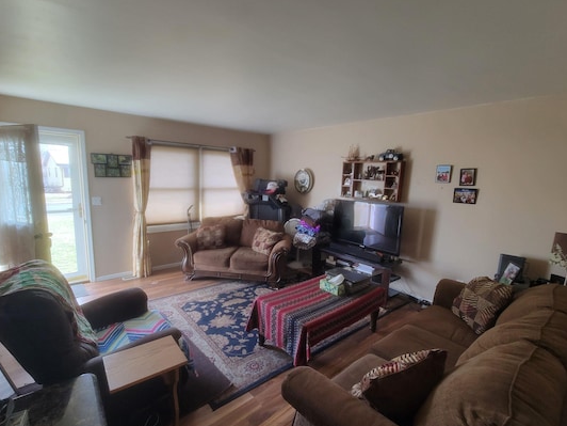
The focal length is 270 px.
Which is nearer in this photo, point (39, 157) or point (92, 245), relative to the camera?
point (39, 157)

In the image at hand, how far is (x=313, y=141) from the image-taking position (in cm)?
453

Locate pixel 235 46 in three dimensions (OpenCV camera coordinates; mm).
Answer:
(-307, -1032, 1697)

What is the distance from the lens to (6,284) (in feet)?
4.03

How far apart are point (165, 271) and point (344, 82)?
11.9ft

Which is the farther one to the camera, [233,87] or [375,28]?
[233,87]

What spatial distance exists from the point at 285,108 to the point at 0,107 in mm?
3182

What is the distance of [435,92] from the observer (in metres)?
2.52

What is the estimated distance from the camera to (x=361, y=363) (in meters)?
1.60

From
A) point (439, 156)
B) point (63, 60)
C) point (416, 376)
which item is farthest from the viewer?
point (439, 156)

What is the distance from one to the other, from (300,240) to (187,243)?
1628mm

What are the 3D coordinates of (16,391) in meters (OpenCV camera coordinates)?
(-1.52, 1.01, 1.44)

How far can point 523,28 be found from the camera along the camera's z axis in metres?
1.43

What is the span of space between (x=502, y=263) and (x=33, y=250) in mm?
4871

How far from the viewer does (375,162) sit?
12.1 feet

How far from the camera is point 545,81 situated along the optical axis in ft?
7.09

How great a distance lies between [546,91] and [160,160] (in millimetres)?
4452

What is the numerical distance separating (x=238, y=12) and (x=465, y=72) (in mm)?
1676

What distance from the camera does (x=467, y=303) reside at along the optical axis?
2.19 metres

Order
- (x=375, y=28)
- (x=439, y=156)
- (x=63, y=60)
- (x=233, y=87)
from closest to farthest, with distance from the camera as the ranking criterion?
(x=375, y=28) → (x=63, y=60) → (x=233, y=87) → (x=439, y=156)

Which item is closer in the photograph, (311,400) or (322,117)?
(311,400)

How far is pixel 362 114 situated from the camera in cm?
350

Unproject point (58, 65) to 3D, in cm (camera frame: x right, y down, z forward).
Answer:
(-172, -112, 202)
